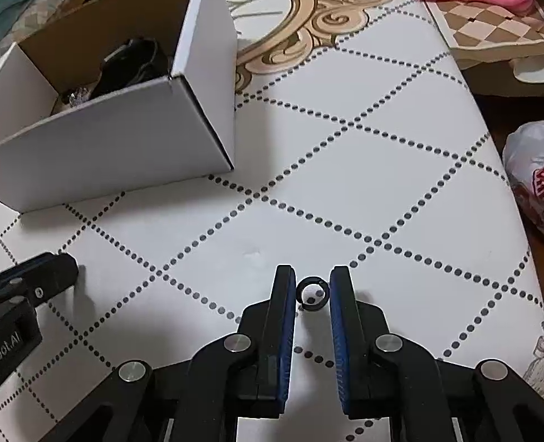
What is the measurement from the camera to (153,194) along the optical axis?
0.610 feet

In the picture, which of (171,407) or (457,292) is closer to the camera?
(171,407)

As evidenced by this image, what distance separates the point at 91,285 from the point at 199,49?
13.6 centimetres

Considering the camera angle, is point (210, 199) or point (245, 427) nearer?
point (245, 427)

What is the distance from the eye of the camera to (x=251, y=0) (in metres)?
0.248

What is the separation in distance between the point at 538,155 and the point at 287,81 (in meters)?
0.514

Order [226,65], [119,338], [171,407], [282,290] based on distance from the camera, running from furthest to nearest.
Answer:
[226,65], [119,338], [282,290], [171,407]

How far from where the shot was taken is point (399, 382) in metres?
0.064

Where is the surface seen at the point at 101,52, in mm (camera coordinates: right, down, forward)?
(-137, -125, 220)

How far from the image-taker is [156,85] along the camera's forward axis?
0.389 feet

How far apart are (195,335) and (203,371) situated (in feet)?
0.277

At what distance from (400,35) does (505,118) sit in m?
0.597

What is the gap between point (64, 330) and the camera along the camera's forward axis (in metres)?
0.165

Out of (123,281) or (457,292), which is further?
(123,281)

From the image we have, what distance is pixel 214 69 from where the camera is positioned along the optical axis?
0.160 m

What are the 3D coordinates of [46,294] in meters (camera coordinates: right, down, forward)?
(-0.114, 0.039, 0.144)

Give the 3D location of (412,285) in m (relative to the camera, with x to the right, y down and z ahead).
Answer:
(0.060, 0.029, 0.138)

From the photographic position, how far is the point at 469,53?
468 mm

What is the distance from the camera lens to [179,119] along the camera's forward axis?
138 millimetres

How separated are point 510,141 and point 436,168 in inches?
21.67

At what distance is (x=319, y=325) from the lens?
141mm

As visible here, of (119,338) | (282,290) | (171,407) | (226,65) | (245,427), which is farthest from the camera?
(226,65)

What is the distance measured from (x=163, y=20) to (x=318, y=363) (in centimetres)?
23.0
